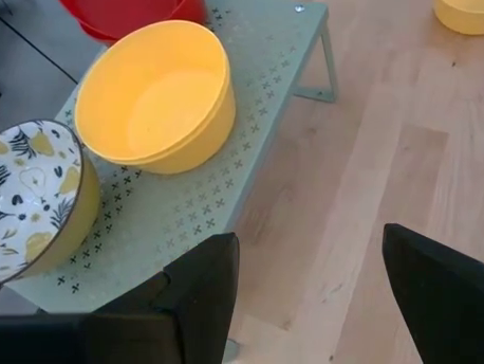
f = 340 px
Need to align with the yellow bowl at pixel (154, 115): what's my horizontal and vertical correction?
Centering the claw on the yellow bowl at pixel (154, 115) means moving it 4.2 inches to the left and 0.3 inches up.
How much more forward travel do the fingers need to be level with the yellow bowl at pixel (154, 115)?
The forward offset of the yellow bowl at pixel (154, 115) from the gripper's fingertips along the approach axis is 6.9 inches.
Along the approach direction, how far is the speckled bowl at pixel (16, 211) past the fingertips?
The approach-axis offset between the TCP and the speckled bowl at pixel (16, 211) is 5.7 inches.
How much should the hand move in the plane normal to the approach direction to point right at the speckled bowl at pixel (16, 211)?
The sideways and vertical offset from the gripper's axis to the speckled bowl at pixel (16, 211) is 8.5 inches to the left and 2.4 inches down.
